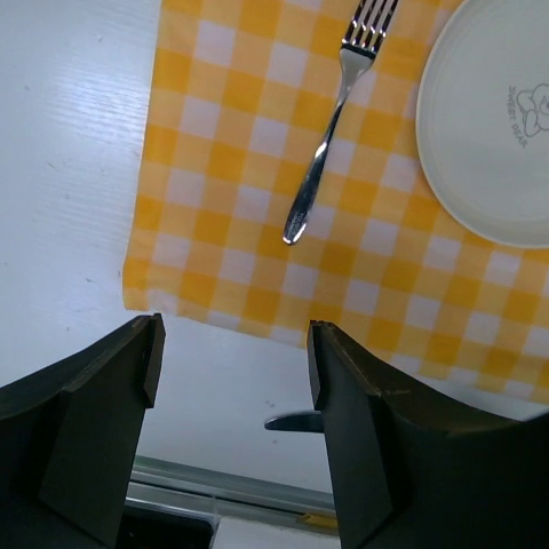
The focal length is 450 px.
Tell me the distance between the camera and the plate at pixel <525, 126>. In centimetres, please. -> ~32.7 cm.
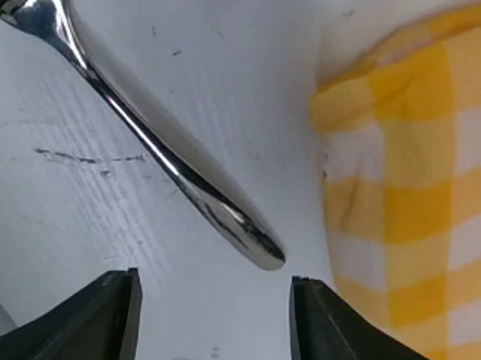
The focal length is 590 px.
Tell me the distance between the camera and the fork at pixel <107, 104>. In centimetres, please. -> ~20.6 cm.
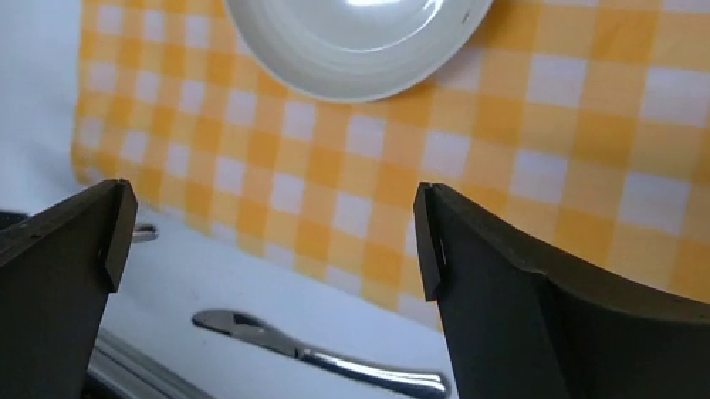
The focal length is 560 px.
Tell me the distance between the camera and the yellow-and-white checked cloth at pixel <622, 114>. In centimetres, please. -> ~26.6 cm.
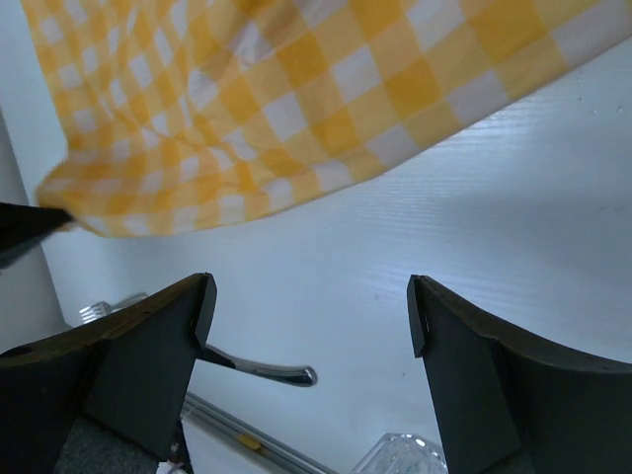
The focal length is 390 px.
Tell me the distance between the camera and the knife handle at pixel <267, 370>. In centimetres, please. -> ~38.6 cm.
